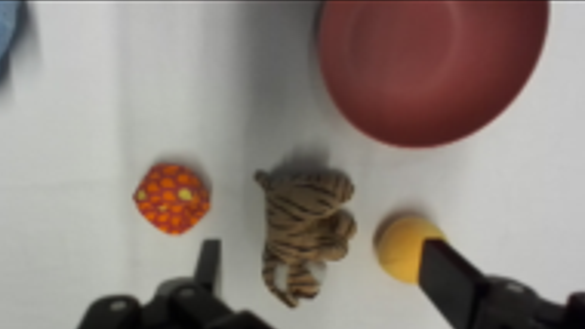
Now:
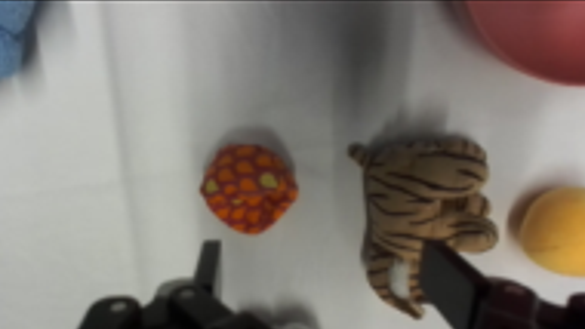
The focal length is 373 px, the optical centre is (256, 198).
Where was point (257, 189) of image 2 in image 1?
[176, 200]
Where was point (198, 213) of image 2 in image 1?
[131, 216]
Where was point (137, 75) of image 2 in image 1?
[90, 102]
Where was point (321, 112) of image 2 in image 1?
[235, 144]
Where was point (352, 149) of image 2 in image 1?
[257, 174]
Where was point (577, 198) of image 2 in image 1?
[413, 224]
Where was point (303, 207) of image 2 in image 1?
[218, 217]
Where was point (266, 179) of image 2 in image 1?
[183, 193]
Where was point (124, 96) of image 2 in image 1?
[79, 117]
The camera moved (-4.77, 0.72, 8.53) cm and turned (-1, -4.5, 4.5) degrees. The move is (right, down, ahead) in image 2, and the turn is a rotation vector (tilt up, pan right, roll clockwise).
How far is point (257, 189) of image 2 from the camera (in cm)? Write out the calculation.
Same point in image 1: (176, 200)
Lens distortion: small
With the camera's turn undone = (176, 200) rotated by (1, 4.5, -4.5) degrees = (206, 199)
Parallax in x = 206 − 257 = -51 px
Pixels from centre = 206 − 256 = -50 px
Depth = (focal length × move right − pixels from centre × move ahead) / parallax = (373 × (-4.77) − (-50) × 8.53) / (-51) = (-1779.21 − (-426.5)) / (-51) = -1352.71 / (-51) = 26.5 cm
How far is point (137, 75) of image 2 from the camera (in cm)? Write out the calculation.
Same point in image 1: (90, 102)
Lens distortion: small
With the camera's turn undone = (90, 102) rotated by (1, 4.5, -4.5) degrees = (116, 110)
Parallax in y = 110 − 75 = 35 px
Pixels from centre = 110 − 198 = -88 px
Depth = (focal length × move down − pixels from centre × move ahead) / parallax = (373 × 0.72 − (-88) × 8.53) / 35 = (268.56 − (-750.64)) / 35 = 1019.2 / 35 = 29.1 cm
